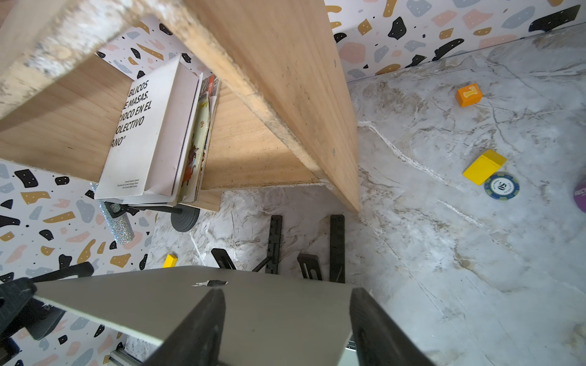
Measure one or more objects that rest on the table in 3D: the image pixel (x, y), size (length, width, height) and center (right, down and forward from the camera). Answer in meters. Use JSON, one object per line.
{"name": "yellow block", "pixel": [489, 163], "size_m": [0.056, 0.030, 0.029], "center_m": [0.318, -0.026, 0.344]}
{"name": "orange cube", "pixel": [467, 95], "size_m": [0.034, 0.028, 0.020], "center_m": [0.324, -0.148, 0.386]}

